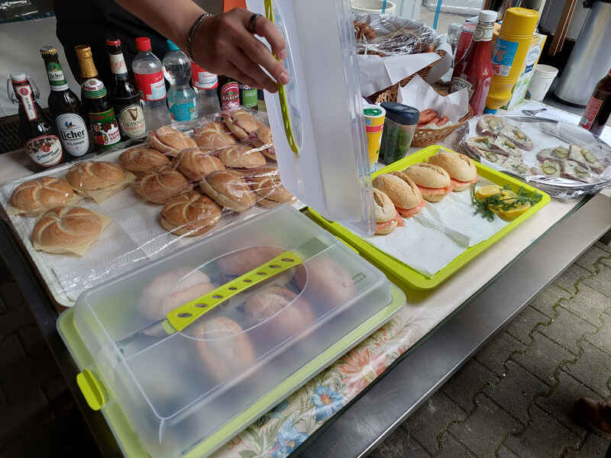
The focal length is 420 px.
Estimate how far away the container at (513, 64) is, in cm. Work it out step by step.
Opposite edges: (524, 7), (490, 110)
True size ≈ 31.5 cm
Apparent size = √((524 - 490)² + (110 - 7)²) = 108 px
Depth = focal length · true size / apparent size = 420 · 31.5 / 108 = 122.5 cm
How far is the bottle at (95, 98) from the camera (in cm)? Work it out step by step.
Opposite edges: (80, 45), (110, 148)
True size ≈ 24.9 cm
Apparent size = √((110 - 80)² + (148 - 45)²) = 107 px
Depth = focal length · true size / apparent size = 420 · 24.9 / 107 = 97.7 cm
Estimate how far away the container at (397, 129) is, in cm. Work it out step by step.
Opposite edges: (390, 101), (387, 165)
True size ≈ 14.2 cm
Apparent size = √((390 - 387)² + (165 - 101)²) = 64 px
Depth = focal length · true size / apparent size = 420 · 14.2 / 64 = 93.2 cm
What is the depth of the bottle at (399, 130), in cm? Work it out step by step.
Opposite edges: (392, 102), (390, 164)
True size ≈ 13.9 cm
Apparent size = √((392 - 390)² + (164 - 102)²) = 62 px
Depth = focal length · true size / apparent size = 420 · 13.9 / 62 = 94.2 cm
